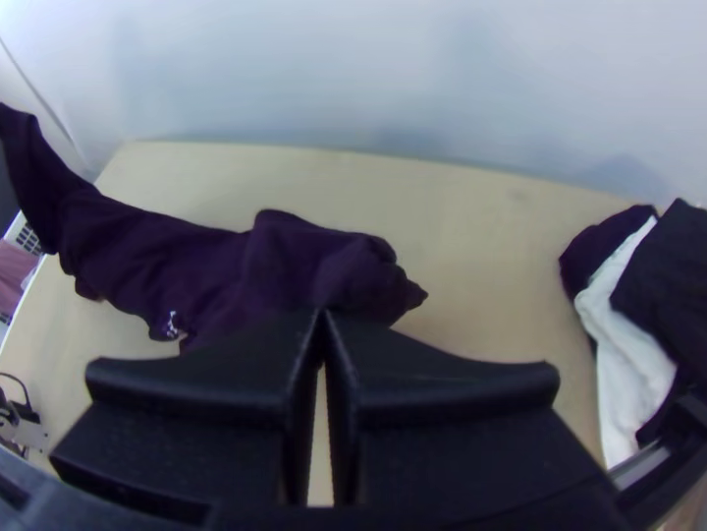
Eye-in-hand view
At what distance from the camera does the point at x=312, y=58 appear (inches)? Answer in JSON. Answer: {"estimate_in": 16.6}
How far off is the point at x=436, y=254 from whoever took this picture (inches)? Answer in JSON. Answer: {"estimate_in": 16.3}
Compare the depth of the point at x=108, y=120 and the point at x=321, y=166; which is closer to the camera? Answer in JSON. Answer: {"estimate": "point at x=321, y=166"}
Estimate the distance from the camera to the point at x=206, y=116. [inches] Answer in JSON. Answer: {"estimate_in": 22.5}
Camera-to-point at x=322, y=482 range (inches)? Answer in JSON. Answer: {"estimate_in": 11.6}
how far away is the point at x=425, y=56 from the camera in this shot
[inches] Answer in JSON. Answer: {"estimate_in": 15.0}
